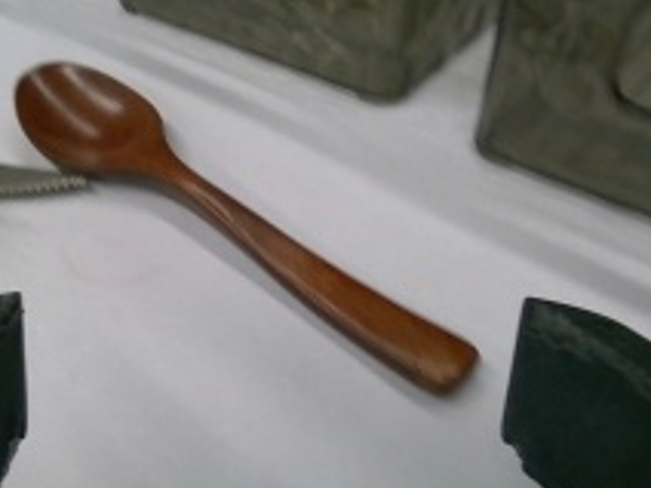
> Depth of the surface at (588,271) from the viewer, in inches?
Close to 7.4 inches.
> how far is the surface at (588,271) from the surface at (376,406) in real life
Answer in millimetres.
The distance is about 70 millimetres.
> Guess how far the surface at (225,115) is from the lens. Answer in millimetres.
I'd estimate 241 millimetres.
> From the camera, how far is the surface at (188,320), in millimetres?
Its depth is about 174 millimetres.
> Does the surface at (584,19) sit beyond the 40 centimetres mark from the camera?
no
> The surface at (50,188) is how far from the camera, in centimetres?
20.9 centimetres or so.
